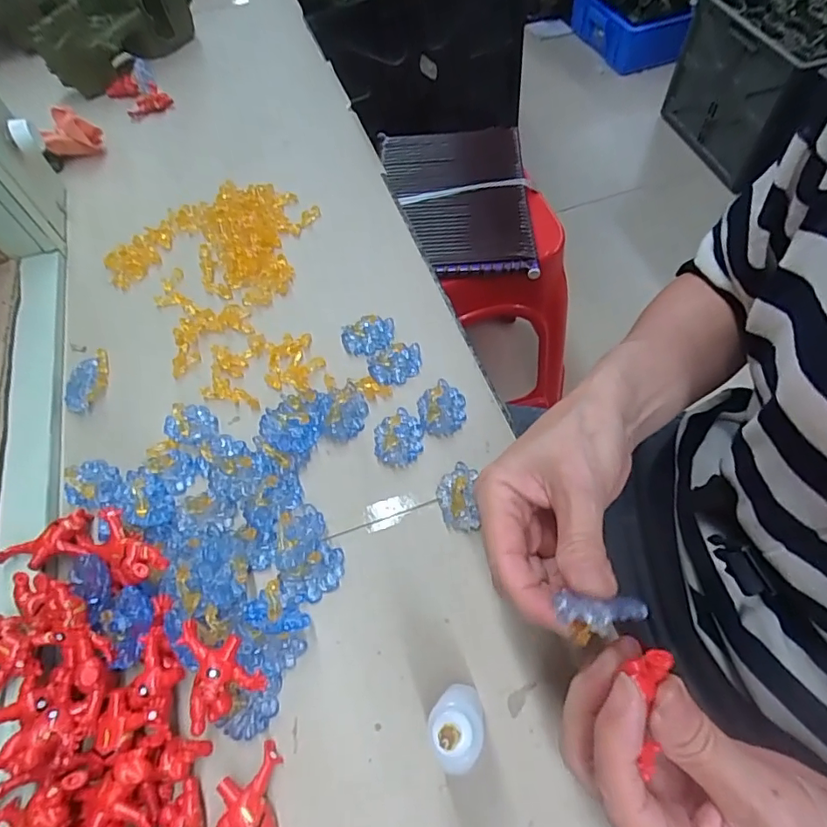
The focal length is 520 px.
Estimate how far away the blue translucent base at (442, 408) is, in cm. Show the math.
Endpoints: (440, 378), (440, 437)
True size ≈ 3.9 cm
Size in pixels = 437 - 378 = 59 px
Depth = focal length · true size / size in pixels = 520 · 3.9 / 59 = 34.4 cm
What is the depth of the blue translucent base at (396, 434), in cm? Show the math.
Endpoints: (401, 407), (401, 467)
True size ≈ 3.9 cm
Size in pixels = 467 - 407 = 60 px
Depth = focal length · true size / size in pixels = 520 · 3.9 / 60 = 33.8 cm
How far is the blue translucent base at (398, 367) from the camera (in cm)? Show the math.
Endpoints: (367, 364), (421, 364)
True size ≈ 3.8 cm
Size in pixels = 421 - 367 = 54 px
Depth = focal length · true size / size in pixels = 520 · 3.8 / 54 = 36.6 cm
